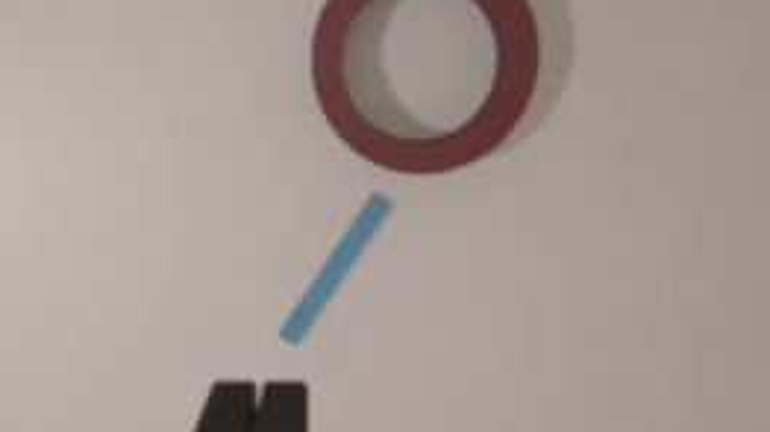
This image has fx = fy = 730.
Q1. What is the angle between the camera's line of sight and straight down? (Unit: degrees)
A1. 11

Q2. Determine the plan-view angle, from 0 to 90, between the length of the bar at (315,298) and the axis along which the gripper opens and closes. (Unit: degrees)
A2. 57

